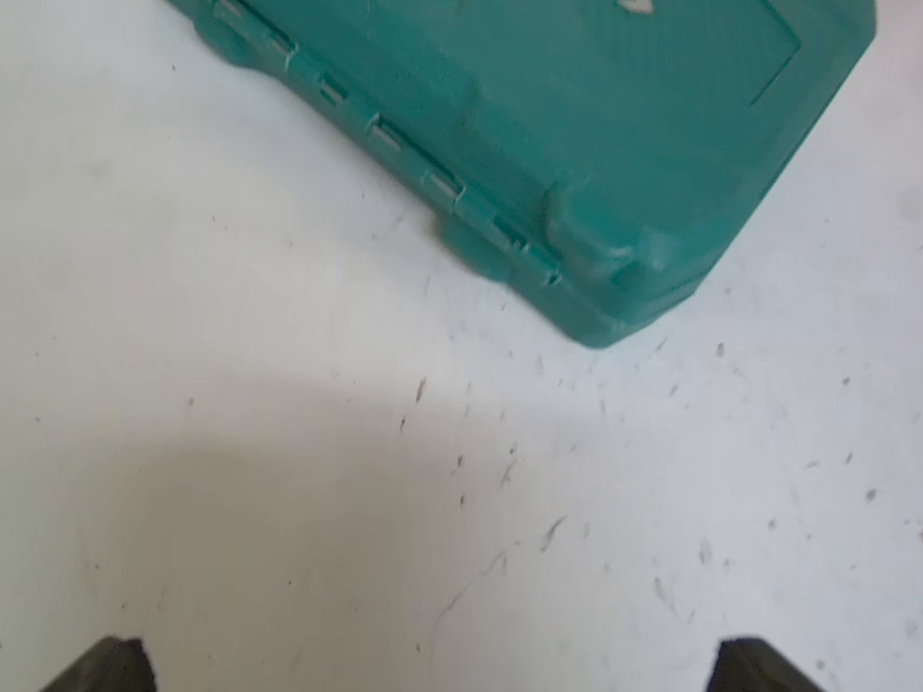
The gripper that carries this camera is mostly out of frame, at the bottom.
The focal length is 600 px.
**Distance the end effector must still advance to come level with the teal storage box at pixel column 587, row 61?
A. 8.2 inches
B. 5.2 inches
C. 3.3 inches**
B

**lateral offset of the teal storage box at pixel column 587, row 61 from the gripper fingers?
A. 1.8 inches right
B. 1.8 inches left**
A

**Looking at the wrist feed, should the fingers be moved up or down to point at the teal storage box at pixel column 587, row 61?
A. up
B. down**
A

